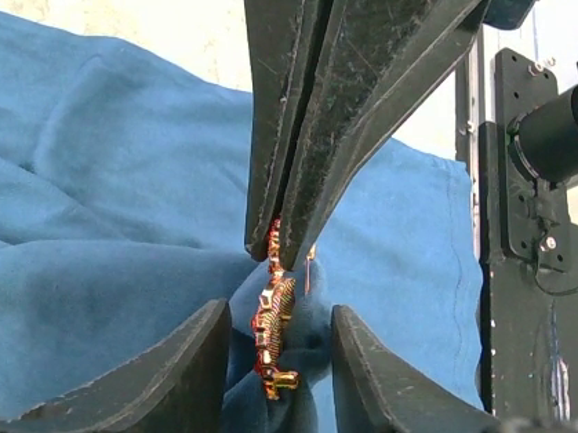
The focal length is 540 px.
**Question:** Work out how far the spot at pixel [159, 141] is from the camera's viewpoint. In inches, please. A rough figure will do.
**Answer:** 12 in

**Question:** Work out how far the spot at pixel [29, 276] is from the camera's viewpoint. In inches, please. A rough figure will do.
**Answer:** 8 in

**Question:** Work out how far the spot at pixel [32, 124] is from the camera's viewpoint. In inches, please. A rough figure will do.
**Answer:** 11 in

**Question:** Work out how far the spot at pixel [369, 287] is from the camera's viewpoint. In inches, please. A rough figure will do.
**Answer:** 13 in

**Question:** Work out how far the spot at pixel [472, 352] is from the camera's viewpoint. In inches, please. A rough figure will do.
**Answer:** 14 in

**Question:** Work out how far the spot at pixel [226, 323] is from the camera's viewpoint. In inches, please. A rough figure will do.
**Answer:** 6 in

